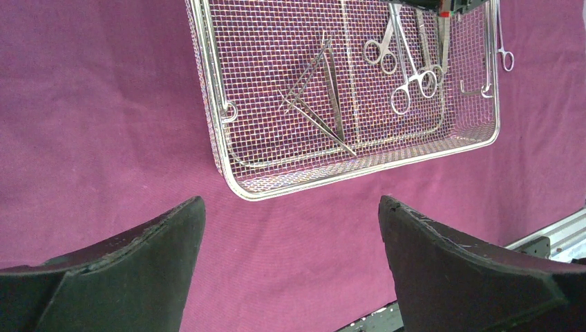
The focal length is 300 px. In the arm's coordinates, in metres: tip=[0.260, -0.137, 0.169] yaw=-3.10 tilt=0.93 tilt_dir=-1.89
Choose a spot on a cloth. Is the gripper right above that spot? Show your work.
Cloth: pixel (106, 160)
Where the gripper would land: (241, 186)
Offset right in the picture ≈ -0.099 m
Offset up in the picture ≈ 0.021 m
Picture right, in the arm's axes = (cos(yaw), sin(yaw)) = (cos(-3.10), sin(-3.10)) = (-0.999, -0.042)
Picture up, in the arm's axes = (-sin(yaw), cos(yaw)) = (0.042, -0.999)
Move = offset right * picture right + offset up * picture up = -0.099 * (-0.999, -0.042) + 0.021 * (0.042, -0.999) = (0.100, -0.017) m
New position = tip + move = (0.260, -0.137) + (0.100, -0.017) = (0.360, -0.154) m
Length of the move = sqrt(0.100^2 + (-0.017)^2) = 0.101 m
Lined up (within 0.02 m)? 0.101 >= 0.02, so no
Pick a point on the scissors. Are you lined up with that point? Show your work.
Scissors: pixel (381, 45)
Where the gripper would land: (241, 186)
Offset right in the picture ≈ 0.190 m
Offset up in the picture ≈ 0.157 m
Picture right, in the arm's axes = (cos(yaw), sin(yaw)) = (cos(-3.10), sin(-3.10)) = (-0.999, -0.042)
Picture up, in the arm's axes = (-sin(yaw), cos(yaw)) = (0.042, -0.999)
Move = offset right * picture right + offset up * picture up = 0.190 * (-0.999, -0.042) + 0.157 * (0.042, -0.999) = (-0.183, -0.165) m
New position = tip + move = (0.260, -0.137) + (-0.183, -0.165) = (0.077, -0.302) m
Length of the move = sqrt((-0.183)^2 + (-0.165)^2) = 0.246 m
Lined up (within 0.02 m)? 0.246 >= 0.02, so no
